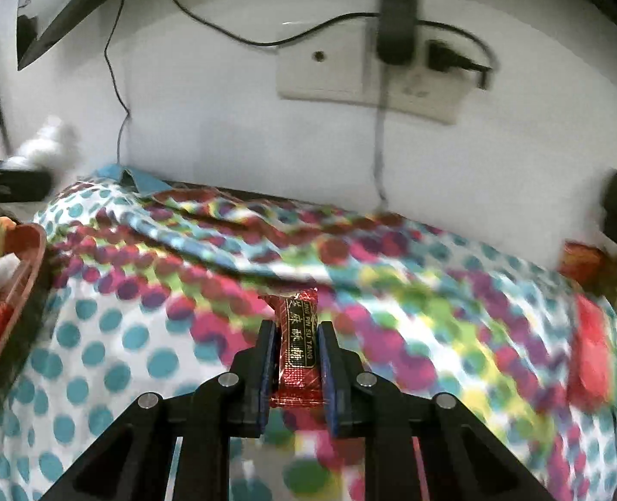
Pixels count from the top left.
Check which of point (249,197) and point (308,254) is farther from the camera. point (249,197)
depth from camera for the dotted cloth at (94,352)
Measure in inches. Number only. 5.4
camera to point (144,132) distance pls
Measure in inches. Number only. 12.1
